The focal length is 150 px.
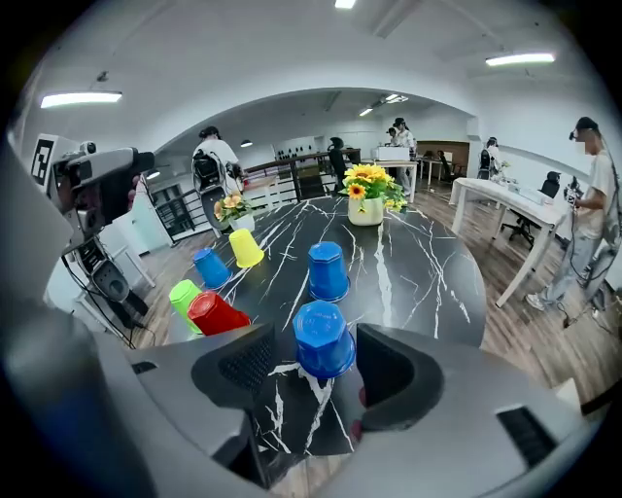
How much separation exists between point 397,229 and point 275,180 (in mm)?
2348

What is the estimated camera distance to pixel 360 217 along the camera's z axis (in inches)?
15.99

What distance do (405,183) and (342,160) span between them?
189.7 cm

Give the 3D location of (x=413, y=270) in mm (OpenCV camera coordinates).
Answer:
(194, 37, 252)

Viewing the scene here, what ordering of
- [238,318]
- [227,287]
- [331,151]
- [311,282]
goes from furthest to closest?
1. [331,151]
2. [227,287]
3. [311,282]
4. [238,318]

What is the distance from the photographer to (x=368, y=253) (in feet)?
1.040

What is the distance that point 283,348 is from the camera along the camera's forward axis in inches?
7.06

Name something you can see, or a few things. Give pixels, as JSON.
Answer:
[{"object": "upturned blue cup", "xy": [322, 335]}]

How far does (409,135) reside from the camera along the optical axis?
2.209 m

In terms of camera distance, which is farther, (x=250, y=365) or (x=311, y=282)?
(x=311, y=282)

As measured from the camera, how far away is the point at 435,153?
348.6cm

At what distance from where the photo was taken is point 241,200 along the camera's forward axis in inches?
17.49

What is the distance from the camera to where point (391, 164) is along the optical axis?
2.164 metres

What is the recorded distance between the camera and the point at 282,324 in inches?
8.33

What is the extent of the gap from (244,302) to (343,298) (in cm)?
18.4

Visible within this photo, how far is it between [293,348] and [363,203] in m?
0.374

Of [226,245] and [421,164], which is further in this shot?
[421,164]

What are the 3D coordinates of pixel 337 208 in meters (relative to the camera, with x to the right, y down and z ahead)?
(0.096, -0.174, 0.568)
